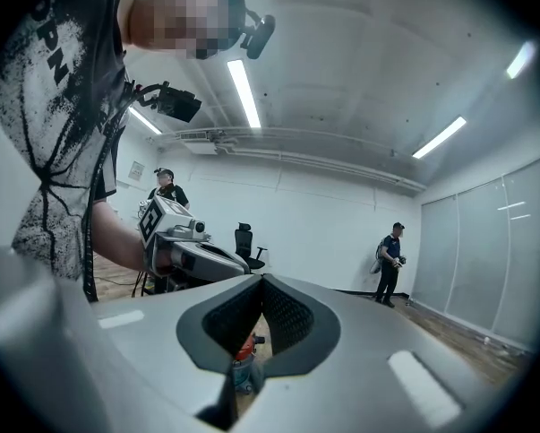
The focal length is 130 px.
Question: So how far away from us is pixel (356, 255) in this picture?
(A) 2.52 m
(B) 5.50 m
(C) 1.15 m
Answer: (A) 2.52 m

Question: How much is the distance from pixel (234, 160) to pixel (222, 211)?
(A) 4.58 m
(B) 8.51 m
(C) 1.32 m
(D) 2.46 m
Answer: (C) 1.32 m

Question: Tell me: pixel (195, 169) or pixel (369, 280), which is nearer the camera?
(A) pixel (369, 280)
(B) pixel (195, 169)
Answer: (A) pixel (369, 280)

Question: depth check: pixel (234, 160) beyond pixel (308, 258)?
(A) No
(B) Yes
Answer: (B) Yes

Question: Report the depth value at pixel (222, 211).
(A) 0.30 m
(B) 1.41 m
(C) 3.05 m
(D) 0.65 m
Answer: (C) 3.05 m

